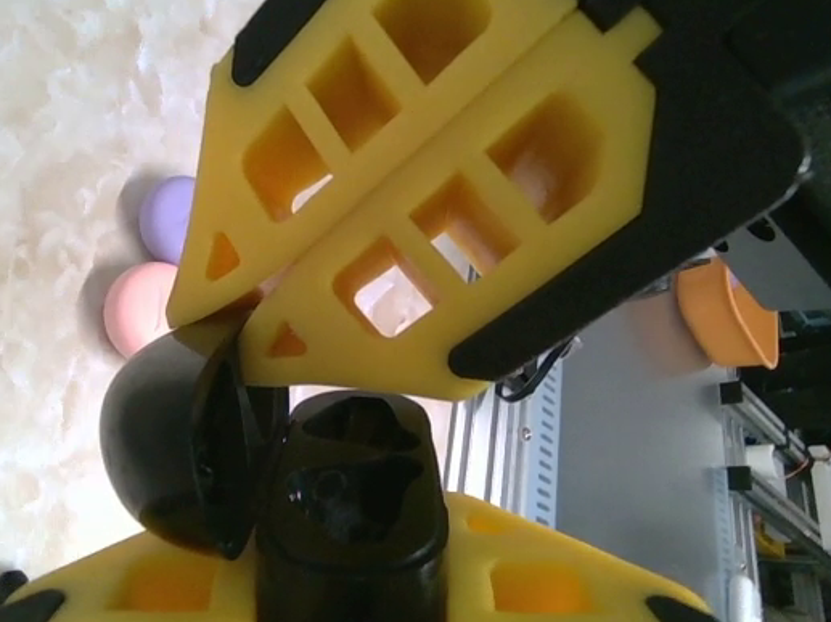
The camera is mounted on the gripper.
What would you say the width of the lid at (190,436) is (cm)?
Approximately 2.3 centimetres

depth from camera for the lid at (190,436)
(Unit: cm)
Approximately 6.3 centimetres

